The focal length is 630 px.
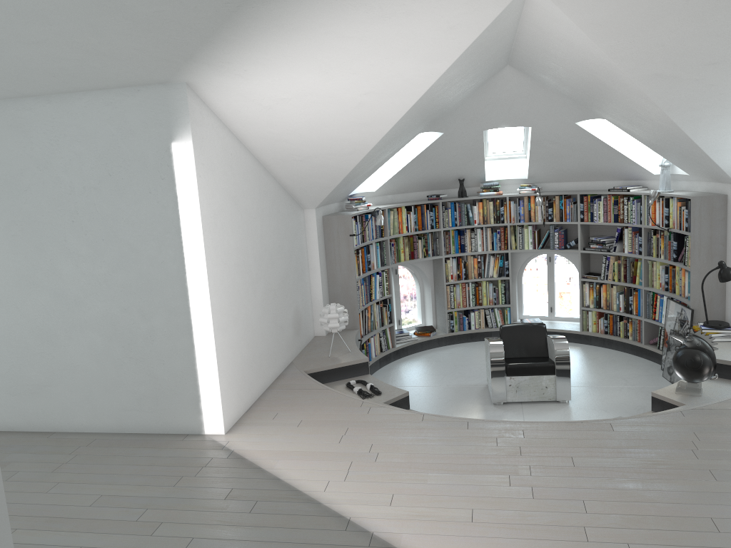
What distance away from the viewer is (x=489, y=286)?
8.91 meters

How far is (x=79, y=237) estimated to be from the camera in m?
4.76

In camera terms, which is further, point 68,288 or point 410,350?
point 410,350

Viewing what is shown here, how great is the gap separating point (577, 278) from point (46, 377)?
30.2 m

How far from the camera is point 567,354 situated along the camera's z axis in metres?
6.57

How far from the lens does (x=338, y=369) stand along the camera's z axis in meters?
6.29

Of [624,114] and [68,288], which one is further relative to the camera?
[624,114]

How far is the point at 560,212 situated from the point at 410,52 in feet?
16.6

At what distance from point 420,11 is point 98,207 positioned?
8.98ft

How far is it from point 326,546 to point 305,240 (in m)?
4.19

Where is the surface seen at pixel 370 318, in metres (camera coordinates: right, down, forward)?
(0.07, 0.81, 8.01)

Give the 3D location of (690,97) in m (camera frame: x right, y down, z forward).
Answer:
(2.34, -1.14, 4.56)

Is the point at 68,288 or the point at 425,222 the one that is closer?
the point at 68,288

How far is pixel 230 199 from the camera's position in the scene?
509cm

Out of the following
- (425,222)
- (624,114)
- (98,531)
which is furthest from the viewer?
(425,222)

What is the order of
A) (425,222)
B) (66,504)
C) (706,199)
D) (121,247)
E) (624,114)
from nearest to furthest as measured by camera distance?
(66,504) → (121,247) → (624,114) → (706,199) → (425,222)

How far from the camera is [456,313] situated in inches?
350

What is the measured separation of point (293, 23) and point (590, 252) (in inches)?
229

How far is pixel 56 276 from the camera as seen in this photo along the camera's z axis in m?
4.86

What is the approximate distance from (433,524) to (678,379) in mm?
4529

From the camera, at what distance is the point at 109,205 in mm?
4677

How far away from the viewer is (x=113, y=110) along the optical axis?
4.55 m

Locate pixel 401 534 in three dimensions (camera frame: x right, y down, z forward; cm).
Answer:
(19, 150, 338)
